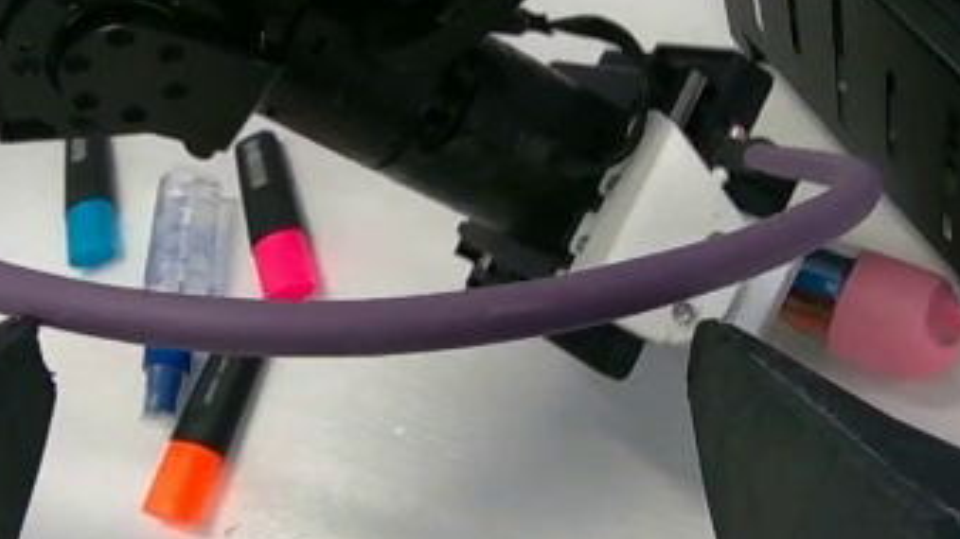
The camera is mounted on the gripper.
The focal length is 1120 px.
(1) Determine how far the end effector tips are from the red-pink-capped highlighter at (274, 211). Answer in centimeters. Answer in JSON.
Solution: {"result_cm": 39.7}
